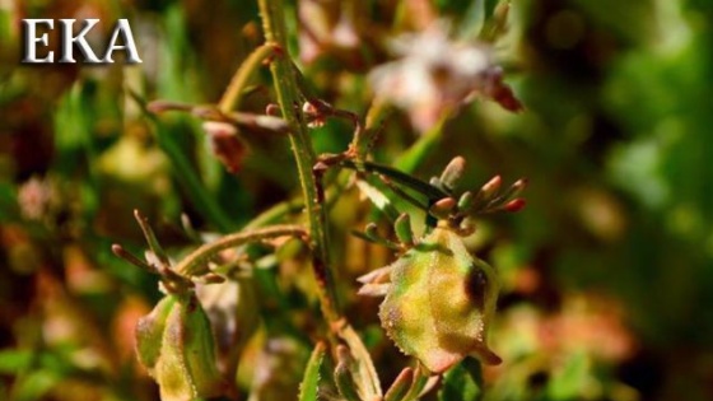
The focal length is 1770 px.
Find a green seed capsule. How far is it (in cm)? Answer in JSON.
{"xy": [441, 302], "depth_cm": 14.3}
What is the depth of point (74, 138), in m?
0.200
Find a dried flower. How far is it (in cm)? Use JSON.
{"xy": [439, 77], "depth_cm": 13.1}
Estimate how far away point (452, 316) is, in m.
0.144
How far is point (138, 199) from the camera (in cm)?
21.3
